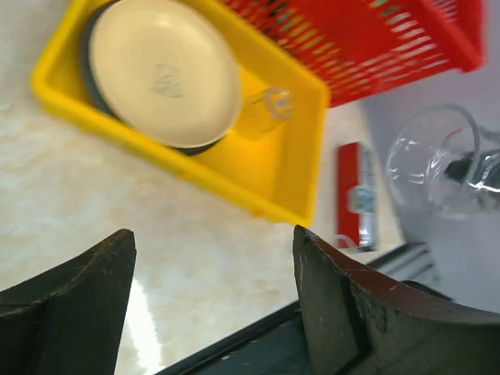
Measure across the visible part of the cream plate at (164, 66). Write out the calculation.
Physical span ~ 20.2 cm
Edge pixels: (94, 25), (238, 115)
Span in the image = sqrt((238 - 94)**2 + (115 - 25)**2) = 170 px
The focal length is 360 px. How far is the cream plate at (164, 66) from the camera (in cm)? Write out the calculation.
Depth = focal length * physical span / span in the image = 360 * 20.2 / 170 = 42.8 cm
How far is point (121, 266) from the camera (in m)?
0.128
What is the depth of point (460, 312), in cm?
6.5
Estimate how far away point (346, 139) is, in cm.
67.9
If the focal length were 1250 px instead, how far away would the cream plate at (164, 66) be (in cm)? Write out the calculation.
Depth = focal length * physical span / span in the image = 1250 * 20.2 / 170 = 148.5 cm
